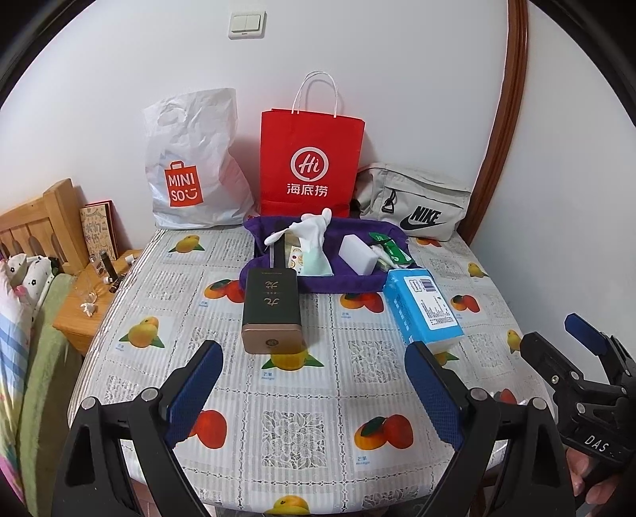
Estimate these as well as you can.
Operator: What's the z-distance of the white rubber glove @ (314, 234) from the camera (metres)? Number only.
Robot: 0.448
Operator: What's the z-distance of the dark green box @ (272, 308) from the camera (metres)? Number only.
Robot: 0.326
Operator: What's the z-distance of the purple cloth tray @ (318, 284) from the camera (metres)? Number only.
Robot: 0.423
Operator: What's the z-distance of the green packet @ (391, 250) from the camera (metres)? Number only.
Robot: 0.500
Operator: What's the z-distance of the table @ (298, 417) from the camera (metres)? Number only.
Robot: 0.277
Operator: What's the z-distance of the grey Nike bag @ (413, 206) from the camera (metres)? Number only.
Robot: 0.577
